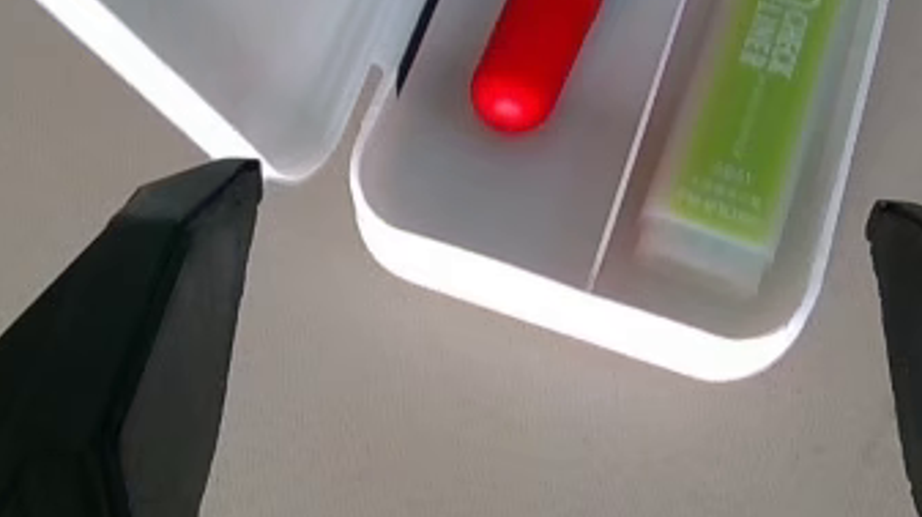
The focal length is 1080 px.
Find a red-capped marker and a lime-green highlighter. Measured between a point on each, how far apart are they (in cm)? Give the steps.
Red-capped marker: pixel (540, 31), depth: about 20.3 cm
Lime-green highlighter: pixel (718, 203), depth: about 19.2 cm
Gap in the image plane: about 4.5 cm
Depth gap = 20.3 - 19.2 = 1.1 cm
Total distance = sqrt(gap in the image plane^2 + depth gap^2) = sqrt(4.5^2 + 1.1^2) = 4.6 cm
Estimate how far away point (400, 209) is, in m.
0.199
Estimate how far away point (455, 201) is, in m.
0.201
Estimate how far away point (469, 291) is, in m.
0.193
